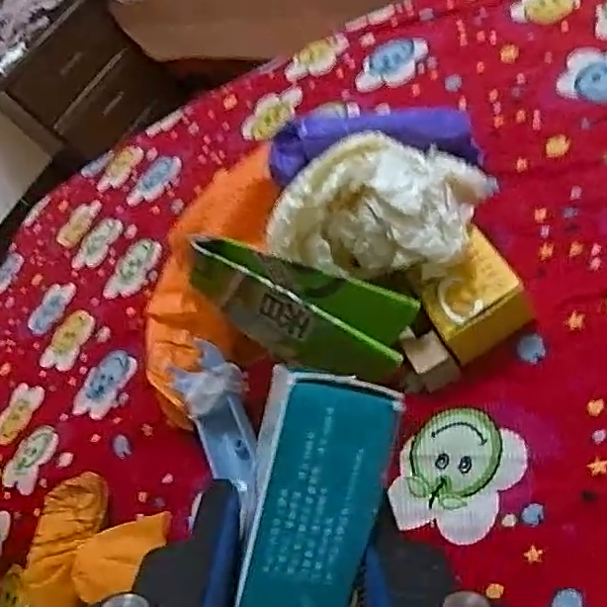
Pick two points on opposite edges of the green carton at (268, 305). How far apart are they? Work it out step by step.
Real span: about 6.6 cm
Endpoints: (189, 280), (401, 347)
Span in pixels = sqrt((401 - 189)^2 + (347 - 280)^2) = 222 px
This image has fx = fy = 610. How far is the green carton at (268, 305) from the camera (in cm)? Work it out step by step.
Depth = focal length * real span / span in pixels = 610 * 6.6 / 222 = 18.1 cm
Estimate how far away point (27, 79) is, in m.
1.547
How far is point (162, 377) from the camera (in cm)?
22.4
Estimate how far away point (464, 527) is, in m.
0.148
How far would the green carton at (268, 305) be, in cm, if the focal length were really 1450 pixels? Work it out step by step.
Depth = focal length * real span / span in pixels = 1450 * 6.6 / 222 = 43.1 cm
